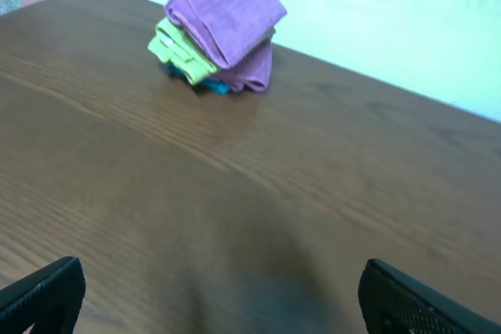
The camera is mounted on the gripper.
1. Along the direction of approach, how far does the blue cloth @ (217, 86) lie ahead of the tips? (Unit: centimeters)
I'd say 37 cm.
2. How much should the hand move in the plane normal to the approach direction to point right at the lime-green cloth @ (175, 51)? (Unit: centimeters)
You'd move 6 cm left and 4 cm up.
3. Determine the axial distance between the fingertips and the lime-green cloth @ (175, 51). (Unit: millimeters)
About 338 mm, forward only.
